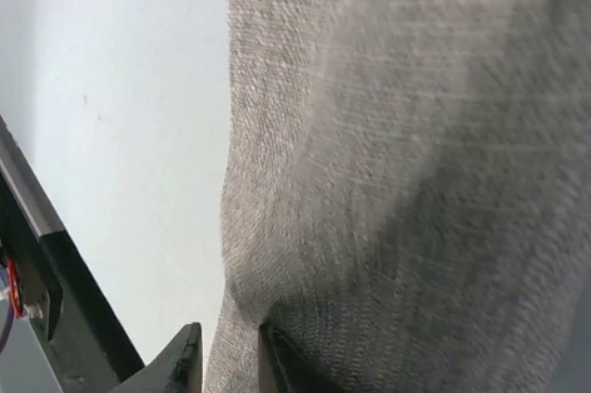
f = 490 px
**How far do I need to slide sideways to line up with the fabric located at x=426, y=180, in centimeters?**
4.0 cm right

